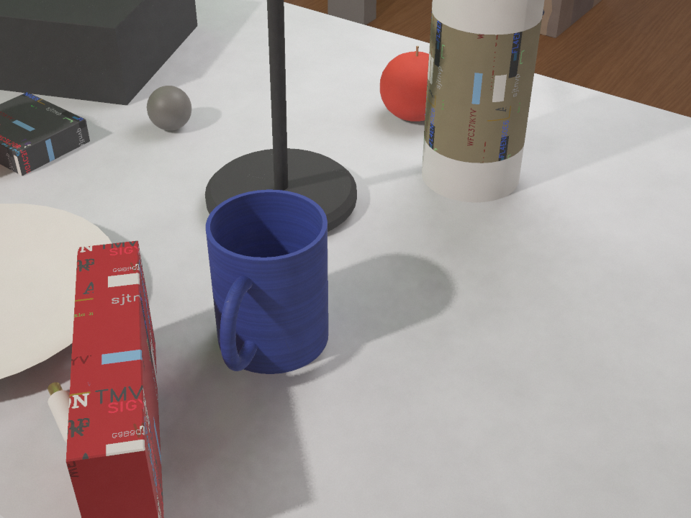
For this photo, is the ball near (169,108) or the point at (350,393) closer to the camera?
A) the ball near (169,108)
B) the point at (350,393)
B)

For this photo, is the box near (114,388) or the mug near (270,285) closer to the camera?
A) the box
B) the mug
A)

For this photo, is the point at (302,365) or the point at (126,407) closer to the camera?
A) the point at (126,407)
B) the point at (302,365)
A)

For this photo, is the point at (409,5) or the point at (489,293) closer to the camera?
A) the point at (409,5)
B) the point at (489,293)
B)

For this photo, is the point at (424,31) or the point at (464,11) closer to the camera?
A) the point at (424,31)
B) the point at (464,11)
B)

Quick check: how far is the mug near (270,285) from the box near (114,388)?
A) 0.130 meters
B) 0.456 meters
C) 0.243 meters
D) 0.069 meters
A)

